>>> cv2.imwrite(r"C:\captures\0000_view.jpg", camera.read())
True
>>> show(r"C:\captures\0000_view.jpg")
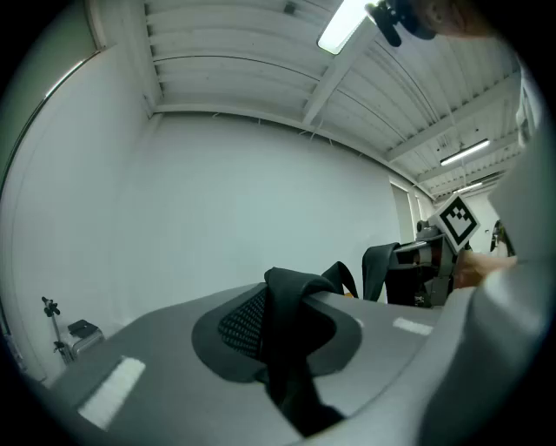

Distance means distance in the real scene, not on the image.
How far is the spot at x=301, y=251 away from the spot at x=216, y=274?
About 0.83 metres
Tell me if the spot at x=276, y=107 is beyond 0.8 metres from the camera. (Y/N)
Y
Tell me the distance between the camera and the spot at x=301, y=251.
About 1.31 metres
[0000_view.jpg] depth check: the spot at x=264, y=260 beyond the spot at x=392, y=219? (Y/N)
N
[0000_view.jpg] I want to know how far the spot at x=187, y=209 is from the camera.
About 1.05 metres
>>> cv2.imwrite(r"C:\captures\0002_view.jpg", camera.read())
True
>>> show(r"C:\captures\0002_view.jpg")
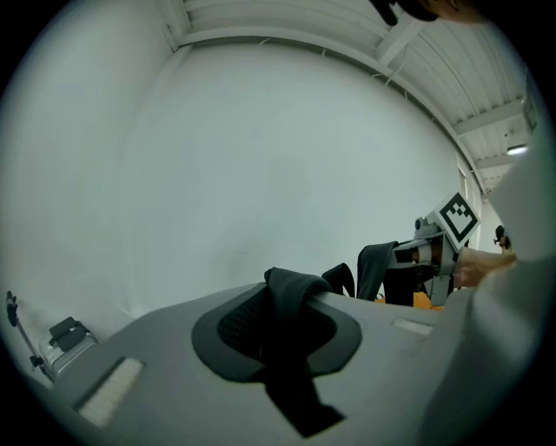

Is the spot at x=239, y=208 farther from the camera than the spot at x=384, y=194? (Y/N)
N
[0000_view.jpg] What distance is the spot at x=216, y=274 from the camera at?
About 1.03 metres
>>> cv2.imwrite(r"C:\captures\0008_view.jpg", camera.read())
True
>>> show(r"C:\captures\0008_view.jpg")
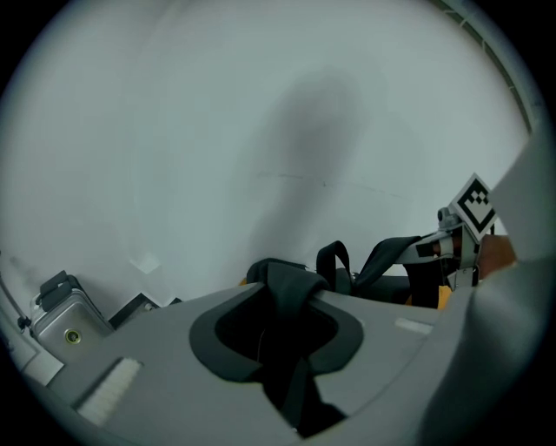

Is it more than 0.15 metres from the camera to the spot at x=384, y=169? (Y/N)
Y
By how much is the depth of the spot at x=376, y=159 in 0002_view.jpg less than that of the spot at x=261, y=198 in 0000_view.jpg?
0.55 metres
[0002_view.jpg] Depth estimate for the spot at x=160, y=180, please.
About 0.58 metres
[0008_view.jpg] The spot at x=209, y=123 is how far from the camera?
About 0.35 metres
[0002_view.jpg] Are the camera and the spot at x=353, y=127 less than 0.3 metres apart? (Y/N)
N
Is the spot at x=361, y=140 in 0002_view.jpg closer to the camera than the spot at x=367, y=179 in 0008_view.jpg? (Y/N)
N
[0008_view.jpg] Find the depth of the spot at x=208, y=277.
About 0.55 metres
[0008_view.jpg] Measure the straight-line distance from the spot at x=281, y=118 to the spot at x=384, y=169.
About 0.35 metres
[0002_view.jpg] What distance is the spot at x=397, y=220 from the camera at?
About 0.78 metres
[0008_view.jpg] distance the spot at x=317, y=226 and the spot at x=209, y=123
About 0.50 metres
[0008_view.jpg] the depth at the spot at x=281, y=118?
About 0.32 metres
